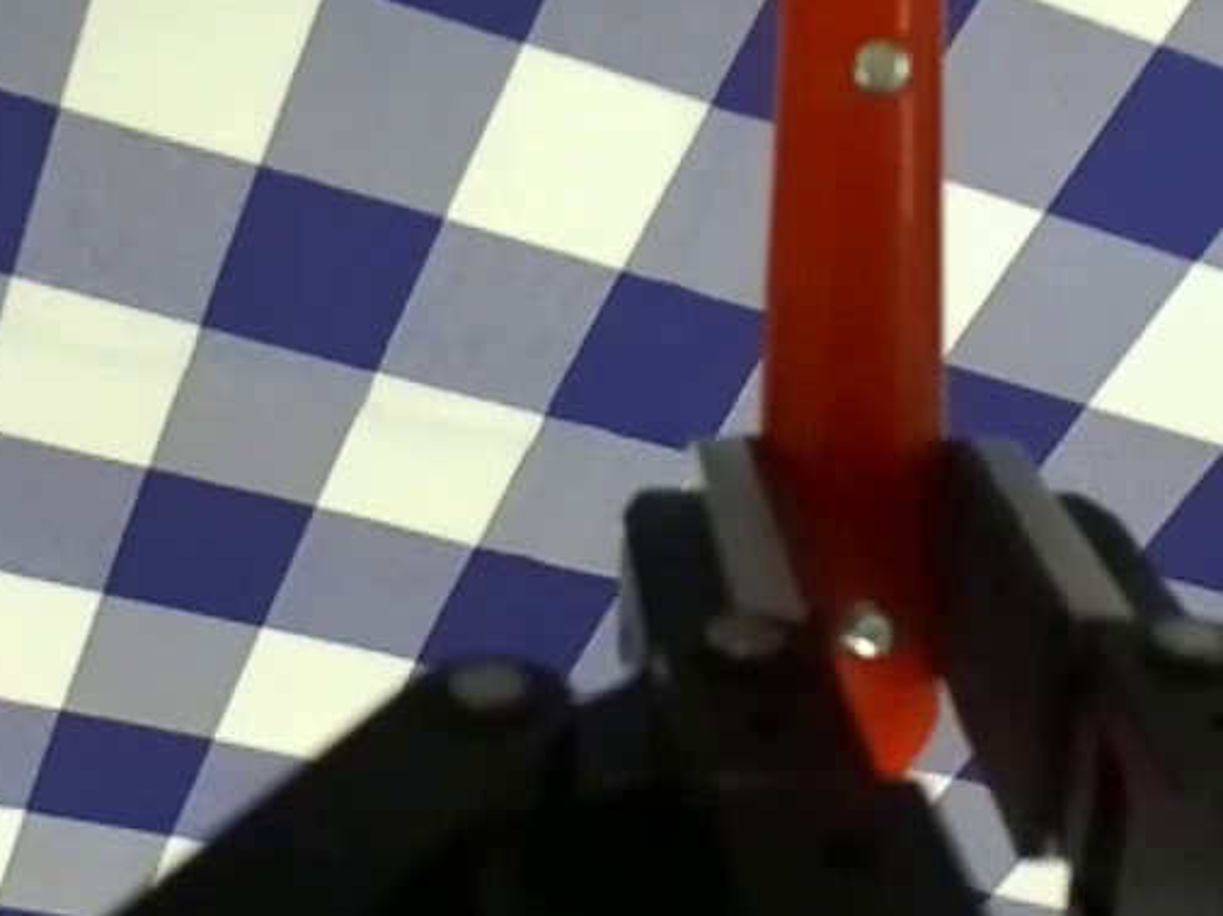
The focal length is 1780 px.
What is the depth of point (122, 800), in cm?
47.5
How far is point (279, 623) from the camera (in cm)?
43.9
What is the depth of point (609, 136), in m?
0.359
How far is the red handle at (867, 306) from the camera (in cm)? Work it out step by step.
Physical size ≈ 1.5 cm
Opposite edges: (768, 306), (938, 306)
Apparent size = 938 − 768 = 170 px
Depth = focal length × physical size ÷ apparent size = 1780 × 1.5 ÷ 170 = 15.7 cm
